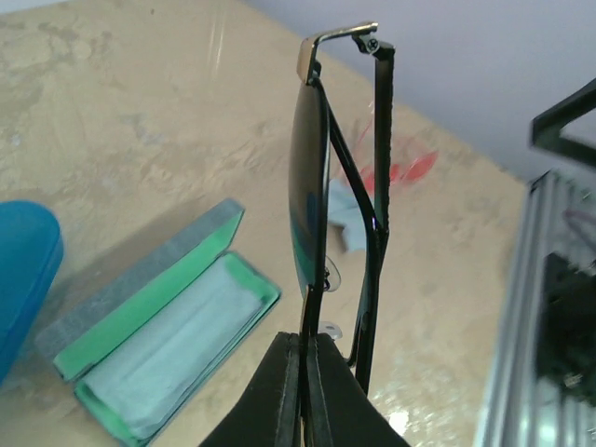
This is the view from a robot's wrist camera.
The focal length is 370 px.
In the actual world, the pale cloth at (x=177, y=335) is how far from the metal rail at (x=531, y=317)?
About 0.401 m
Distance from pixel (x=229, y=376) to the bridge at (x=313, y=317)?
About 0.230 m
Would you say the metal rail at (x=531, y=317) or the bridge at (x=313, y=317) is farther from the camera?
The metal rail
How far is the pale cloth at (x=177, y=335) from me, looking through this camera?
About 0.289 m
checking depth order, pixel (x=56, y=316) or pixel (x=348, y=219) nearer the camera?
Pixel (x=56, y=316)
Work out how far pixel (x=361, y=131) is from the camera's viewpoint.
About 0.542 m
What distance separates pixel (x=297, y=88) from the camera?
About 0.554 m
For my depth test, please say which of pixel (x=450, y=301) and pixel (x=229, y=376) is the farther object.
Pixel (x=450, y=301)
